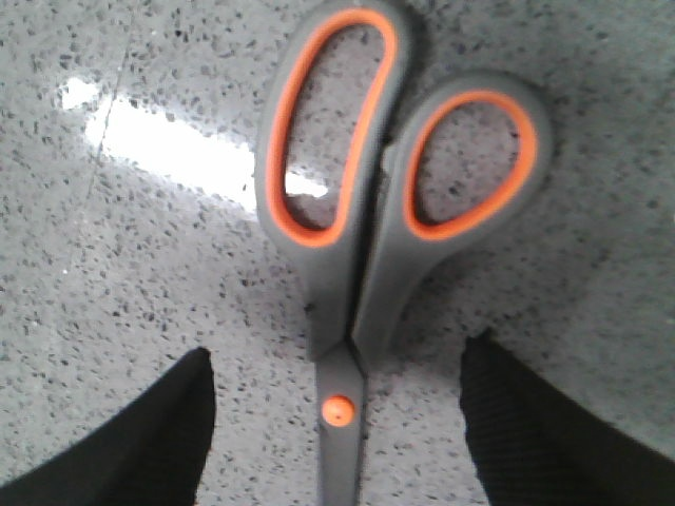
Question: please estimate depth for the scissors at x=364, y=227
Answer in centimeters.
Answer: 15.0 cm

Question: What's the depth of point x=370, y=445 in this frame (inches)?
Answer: 6.8 in

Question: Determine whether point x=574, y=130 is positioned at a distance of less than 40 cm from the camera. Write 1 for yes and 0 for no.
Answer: 1

